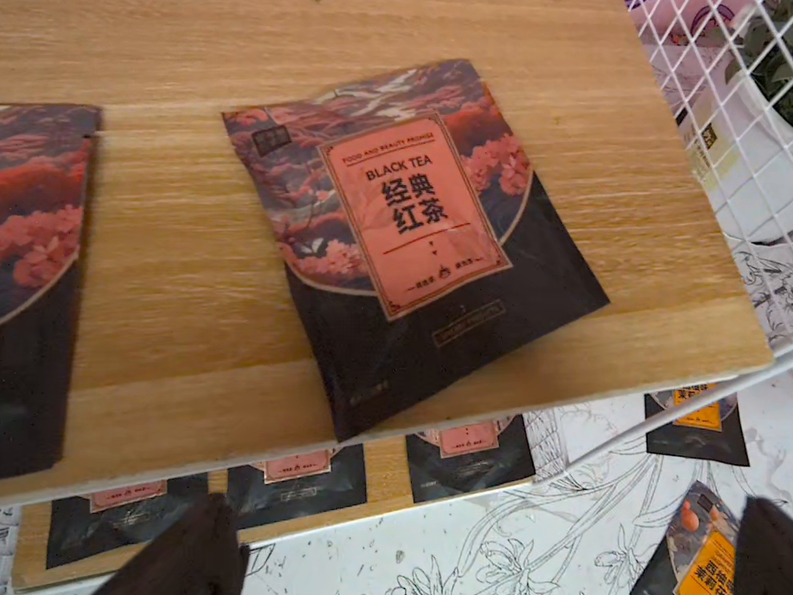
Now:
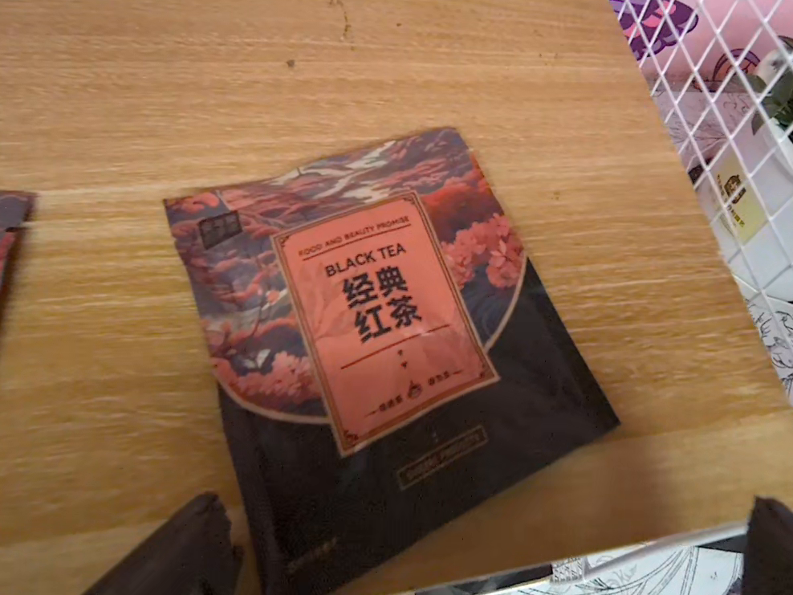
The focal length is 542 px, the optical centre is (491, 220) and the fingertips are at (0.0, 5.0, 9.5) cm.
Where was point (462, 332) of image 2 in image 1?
[481, 228]
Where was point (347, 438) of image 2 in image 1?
[392, 307]
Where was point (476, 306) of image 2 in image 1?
[491, 208]
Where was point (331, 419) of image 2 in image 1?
[378, 292]
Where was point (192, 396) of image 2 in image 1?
[259, 275]
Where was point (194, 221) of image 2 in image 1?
[248, 132]
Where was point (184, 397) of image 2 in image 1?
[253, 276]
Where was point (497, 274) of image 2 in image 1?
[508, 183]
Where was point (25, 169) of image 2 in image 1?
[88, 86]
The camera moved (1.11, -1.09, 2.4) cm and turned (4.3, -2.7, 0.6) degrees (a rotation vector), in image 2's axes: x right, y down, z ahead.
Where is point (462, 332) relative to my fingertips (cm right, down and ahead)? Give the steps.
Match in image 1: (481, 228)
Lens distortion: small, but non-square pixels can throw off triangulation
Depth by eye ≈ 12.5 cm
Right of the camera ≈ -0.7 cm
Down from the camera ≈ 2.4 cm
From the fingertips = (right, down, depth) − fingertips = (-0.7, 2.4, 12.5) − (0.0, 5.0, 9.5) = (-0.7, -2.6, 3.0) cm
Would the fingertips close on that exact spot? no
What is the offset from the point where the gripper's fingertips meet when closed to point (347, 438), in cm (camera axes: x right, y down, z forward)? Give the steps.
Match in image 1: (392, 307)
Lens distortion: small
With the camera's turn undone = (392, 307) rotated by (-4.3, 2.7, -0.6) degrees = (418, 349)
Shift in y = 349 − 438 = -89 px
Pixels from centre = 349 − 220 = 129 px
Depth = (focal length × move down − pixels from centre × move ahead) / shift = (542 × (-1.09) − 129 × 2.4) / (-89) = (-590.78 − 309.6) / (-89) = -900.38 / (-89) = 10.1 cm
Right of the camera ≈ -2.7 cm
Down from the camera ≈ 3.8 cm
From the fingertips = (right, down, depth) − fingertips = (-2.7, 3.8, 10.1) − (0.0, 5.0, 9.5) = (-2.7, -1.2, 0.6) cm
Would the fingertips close on that exact spot? maybe
